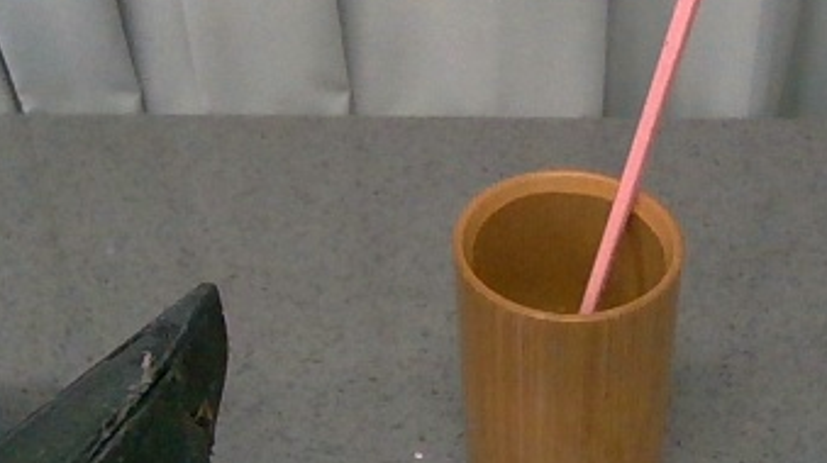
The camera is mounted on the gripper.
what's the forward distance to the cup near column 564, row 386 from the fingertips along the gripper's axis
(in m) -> 0.159 meters
